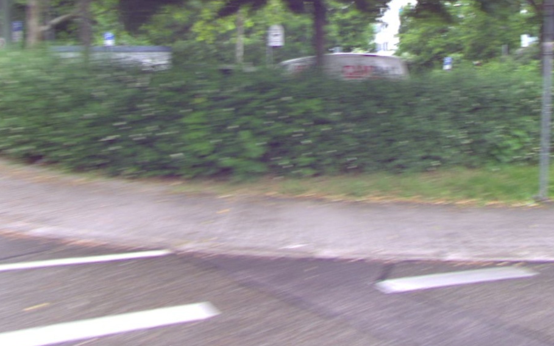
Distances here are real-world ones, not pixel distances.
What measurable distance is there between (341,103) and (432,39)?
99.6ft

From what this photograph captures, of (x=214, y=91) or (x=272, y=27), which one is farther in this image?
(x=272, y=27)

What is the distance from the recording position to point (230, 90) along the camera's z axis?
7.81 metres

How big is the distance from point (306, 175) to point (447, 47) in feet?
98.2

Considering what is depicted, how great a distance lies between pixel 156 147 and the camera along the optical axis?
8.08 metres

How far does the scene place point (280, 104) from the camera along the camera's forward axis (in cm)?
813

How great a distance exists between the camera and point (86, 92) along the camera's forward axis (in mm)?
8024

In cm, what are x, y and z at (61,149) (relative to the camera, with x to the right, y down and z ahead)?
(-305, -32, 851)

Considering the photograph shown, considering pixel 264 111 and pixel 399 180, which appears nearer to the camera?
pixel 264 111

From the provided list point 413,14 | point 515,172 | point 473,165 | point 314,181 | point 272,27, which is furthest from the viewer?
point 272,27

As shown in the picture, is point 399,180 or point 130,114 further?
point 399,180

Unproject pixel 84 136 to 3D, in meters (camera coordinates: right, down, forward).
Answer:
(-2.64, -0.49, 8.23)

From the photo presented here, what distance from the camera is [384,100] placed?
8.75m

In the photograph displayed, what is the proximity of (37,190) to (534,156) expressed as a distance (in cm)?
785

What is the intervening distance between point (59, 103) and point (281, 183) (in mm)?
3239

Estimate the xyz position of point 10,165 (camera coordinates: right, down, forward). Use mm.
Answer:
(-3917, -96, 8861)

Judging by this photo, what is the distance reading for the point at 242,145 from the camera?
321 inches

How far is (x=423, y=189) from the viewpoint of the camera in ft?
26.9

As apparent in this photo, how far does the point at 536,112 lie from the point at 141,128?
6380mm

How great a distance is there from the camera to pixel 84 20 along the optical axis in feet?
36.9

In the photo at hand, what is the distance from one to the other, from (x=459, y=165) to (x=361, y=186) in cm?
180

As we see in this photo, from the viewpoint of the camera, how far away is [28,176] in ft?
27.3

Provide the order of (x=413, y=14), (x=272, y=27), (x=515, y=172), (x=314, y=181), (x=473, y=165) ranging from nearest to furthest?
(x=314, y=181) < (x=515, y=172) < (x=473, y=165) < (x=413, y=14) < (x=272, y=27)
